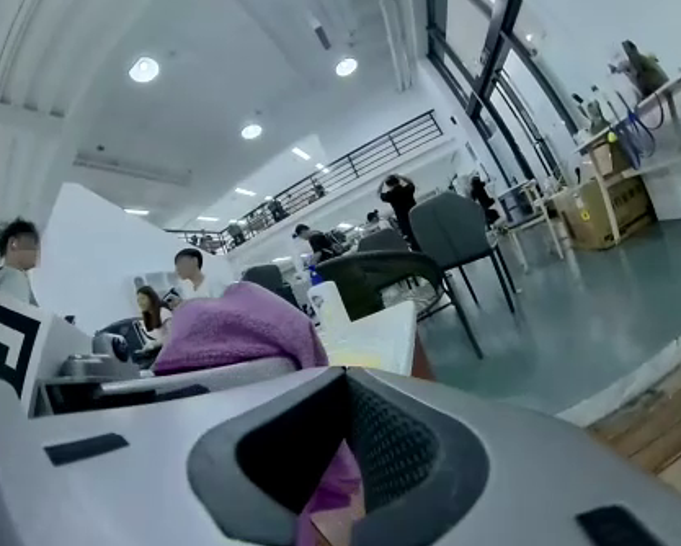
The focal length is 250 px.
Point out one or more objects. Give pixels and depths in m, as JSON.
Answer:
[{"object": "cloth", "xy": [232, 329], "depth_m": 0.126}]

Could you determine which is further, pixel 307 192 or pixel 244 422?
pixel 307 192

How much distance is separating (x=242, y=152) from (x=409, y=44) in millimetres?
4621

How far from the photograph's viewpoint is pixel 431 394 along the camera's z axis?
8.1 cm

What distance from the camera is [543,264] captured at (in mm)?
1697

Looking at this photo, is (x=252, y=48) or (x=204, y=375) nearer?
(x=204, y=375)

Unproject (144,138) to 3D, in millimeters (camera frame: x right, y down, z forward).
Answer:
(-3955, -2595, 3771)

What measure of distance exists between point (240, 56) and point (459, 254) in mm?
4774

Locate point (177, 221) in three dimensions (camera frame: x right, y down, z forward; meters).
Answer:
(-4.183, -1.248, 5.599)

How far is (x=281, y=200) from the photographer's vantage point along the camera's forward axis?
251.92 inches

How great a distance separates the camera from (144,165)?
434.0cm

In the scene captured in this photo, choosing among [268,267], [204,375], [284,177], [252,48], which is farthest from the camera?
[284,177]

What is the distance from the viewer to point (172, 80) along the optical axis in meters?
3.03

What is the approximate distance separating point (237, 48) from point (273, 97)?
4.726 ft

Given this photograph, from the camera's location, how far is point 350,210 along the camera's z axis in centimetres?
610.6

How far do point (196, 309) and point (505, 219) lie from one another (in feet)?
16.96

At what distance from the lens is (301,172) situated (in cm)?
618.3

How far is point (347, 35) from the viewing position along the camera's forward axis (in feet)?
11.84
